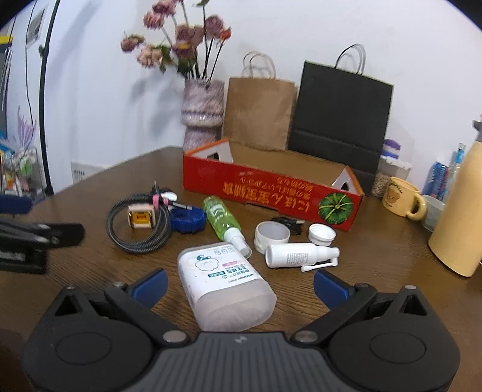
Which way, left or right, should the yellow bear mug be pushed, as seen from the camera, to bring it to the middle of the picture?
left

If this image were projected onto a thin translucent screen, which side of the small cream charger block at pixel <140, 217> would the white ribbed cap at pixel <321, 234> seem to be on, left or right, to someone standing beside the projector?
right

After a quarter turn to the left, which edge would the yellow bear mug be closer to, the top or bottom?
top

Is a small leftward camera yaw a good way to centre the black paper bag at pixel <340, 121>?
no

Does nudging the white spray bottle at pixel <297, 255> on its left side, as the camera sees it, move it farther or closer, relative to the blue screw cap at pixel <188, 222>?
farther

